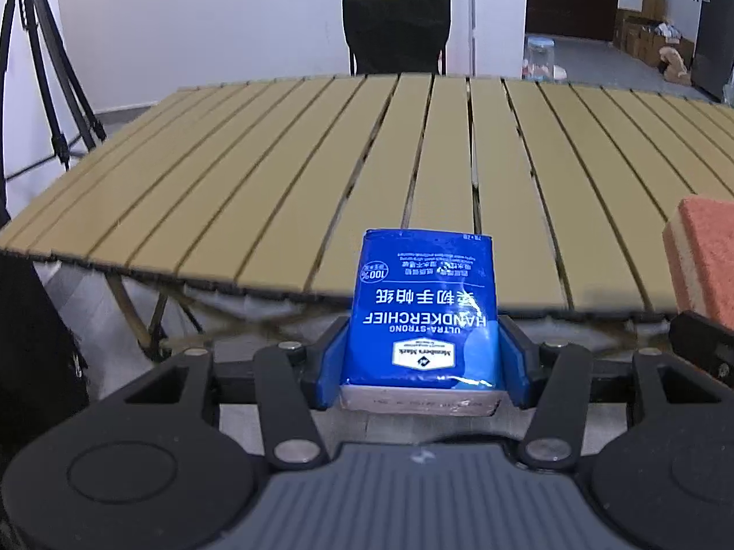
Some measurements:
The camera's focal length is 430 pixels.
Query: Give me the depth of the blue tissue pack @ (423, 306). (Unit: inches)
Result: The depth is 5.6 inches.
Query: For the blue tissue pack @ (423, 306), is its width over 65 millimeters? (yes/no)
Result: No
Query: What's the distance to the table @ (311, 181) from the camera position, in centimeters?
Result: Depth: 41.5 centimeters.
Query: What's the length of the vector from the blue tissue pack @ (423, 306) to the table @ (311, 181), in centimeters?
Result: Looks like 30.3 centimeters.
